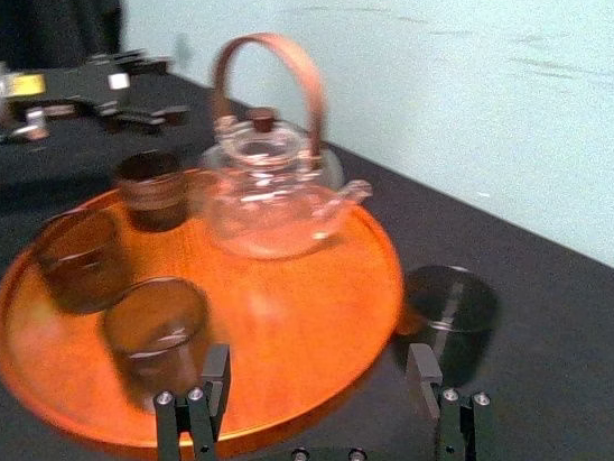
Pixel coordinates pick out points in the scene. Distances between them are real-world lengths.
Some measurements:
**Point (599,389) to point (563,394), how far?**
2.8 centimetres.

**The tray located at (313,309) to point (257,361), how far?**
6.7 centimetres.

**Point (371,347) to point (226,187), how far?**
18.1 centimetres.

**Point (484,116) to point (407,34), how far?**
12.8 centimetres.

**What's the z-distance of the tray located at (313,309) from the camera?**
36.0 centimetres.

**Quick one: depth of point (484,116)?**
46.1 centimetres.

